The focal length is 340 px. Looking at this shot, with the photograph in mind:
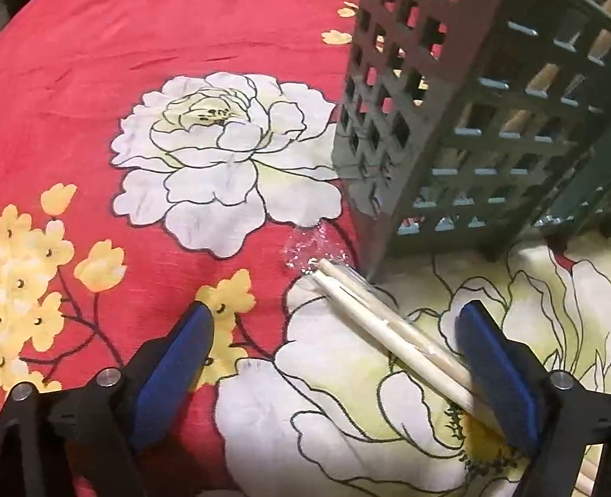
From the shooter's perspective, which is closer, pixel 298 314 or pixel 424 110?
pixel 424 110

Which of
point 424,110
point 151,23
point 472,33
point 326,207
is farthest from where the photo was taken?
point 151,23

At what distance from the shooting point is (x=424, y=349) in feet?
0.330

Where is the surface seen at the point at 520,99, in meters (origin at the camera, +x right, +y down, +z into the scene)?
(0.049, -0.033, 0.062)

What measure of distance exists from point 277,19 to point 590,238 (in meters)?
0.254

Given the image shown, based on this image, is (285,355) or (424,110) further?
(285,355)

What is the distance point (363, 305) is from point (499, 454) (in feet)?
0.233

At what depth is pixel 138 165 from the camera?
0.428ft

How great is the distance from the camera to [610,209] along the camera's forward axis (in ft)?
0.422

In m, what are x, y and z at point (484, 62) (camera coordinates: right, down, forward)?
(0.034, -0.035, 0.052)

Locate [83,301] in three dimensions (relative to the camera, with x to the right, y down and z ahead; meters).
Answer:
(-0.078, 0.020, 0.102)

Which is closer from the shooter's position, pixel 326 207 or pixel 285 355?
pixel 285 355

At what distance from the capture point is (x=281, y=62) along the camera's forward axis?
17.8 cm

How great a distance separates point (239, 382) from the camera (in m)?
0.095

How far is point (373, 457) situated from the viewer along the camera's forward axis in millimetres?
85

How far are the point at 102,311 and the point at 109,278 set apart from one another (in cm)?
1.2

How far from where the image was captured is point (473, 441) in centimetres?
8.8

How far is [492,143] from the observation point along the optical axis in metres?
0.075

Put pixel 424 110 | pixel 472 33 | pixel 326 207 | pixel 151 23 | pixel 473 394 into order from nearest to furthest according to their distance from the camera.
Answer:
pixel 472 33, pixel 424 110, pixel 473 394, pixel 326 207, pixel 151 23

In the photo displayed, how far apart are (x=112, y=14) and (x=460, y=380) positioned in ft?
1.163

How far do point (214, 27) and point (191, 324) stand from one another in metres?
0.209

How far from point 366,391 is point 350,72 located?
109 millimetres

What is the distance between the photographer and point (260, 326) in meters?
0.104
